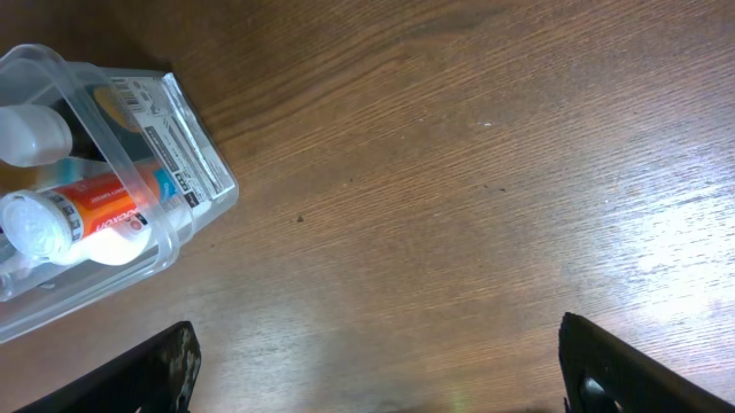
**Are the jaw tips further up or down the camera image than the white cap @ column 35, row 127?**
down

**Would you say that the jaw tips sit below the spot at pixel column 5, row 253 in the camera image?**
yes

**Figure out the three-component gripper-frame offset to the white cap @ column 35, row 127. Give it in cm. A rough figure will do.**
left 16 / up 3 / forward 11

